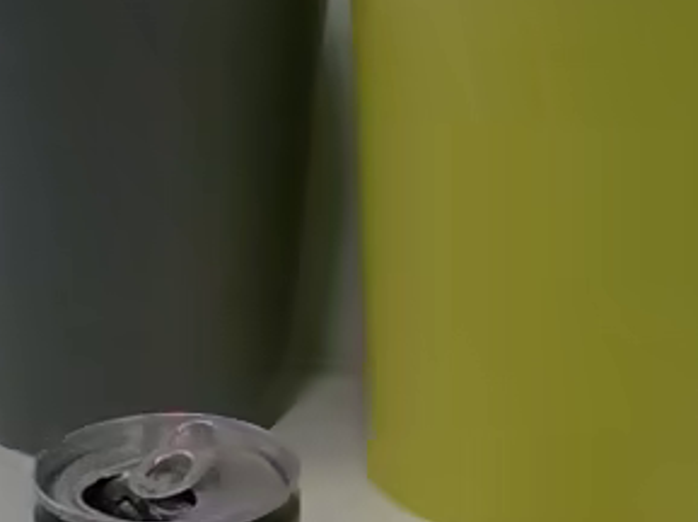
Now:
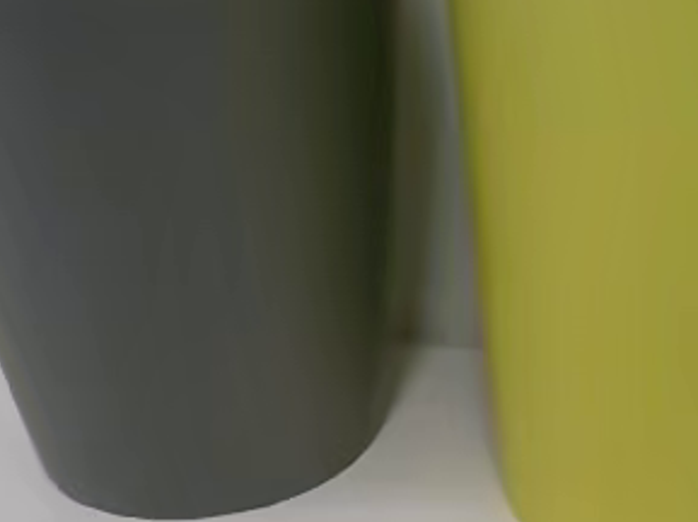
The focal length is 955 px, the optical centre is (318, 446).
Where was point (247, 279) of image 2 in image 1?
[176, 261]
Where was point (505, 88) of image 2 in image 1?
[383, 120]
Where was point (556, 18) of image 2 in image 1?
[418, 67]
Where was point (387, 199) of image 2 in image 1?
[296, 226]
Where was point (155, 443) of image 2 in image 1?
[84, 395]
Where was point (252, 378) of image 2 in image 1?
[171, 346]
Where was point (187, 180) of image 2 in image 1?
[137, 171]
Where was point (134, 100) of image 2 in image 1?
[103, 102]
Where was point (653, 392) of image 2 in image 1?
[479, 358]
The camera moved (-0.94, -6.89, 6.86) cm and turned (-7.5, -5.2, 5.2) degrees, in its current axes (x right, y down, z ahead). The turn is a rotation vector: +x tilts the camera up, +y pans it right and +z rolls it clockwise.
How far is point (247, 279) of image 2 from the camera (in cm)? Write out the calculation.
In image 1: (176, 261)
Lens distortion: small
With the camera's turn undone = (176, 261) rotated by (7.5, 5.2, -5.2) degrees = (238, 140)
Shift in y = 140 - 279 = -139 px
Pixels from centre = 140 - 446 = -306 px
Depth = (focal length * move down - pixels from centre * move ahead) / shift = (955 * (-6.89) - (-306) * 6.86) / (-139) = (-6579.95 - (-2099.16)) / (-139) = -4480.79 / (-139) = 32.2 cm
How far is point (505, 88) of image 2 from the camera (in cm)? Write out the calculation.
In image 1: (383, 120)
Lens distortion: small
With the camera's turn undone = (383, 120) rotated by (7.5, 5.2, -5.2) degrees = (439, -40)
Shift in y = -40 - 88 = -128 px
Pixels from centre = -40 - 446 = -486 px
Depth = (focal length * move down - pixels from centre * move ahead) / shift = (955 * (-6.89) - (-486) * 6.86) / (-128) = (-6579.95 - (-3333.96)) / (-128) = -3245.99 / (-128) = 25.4 cm
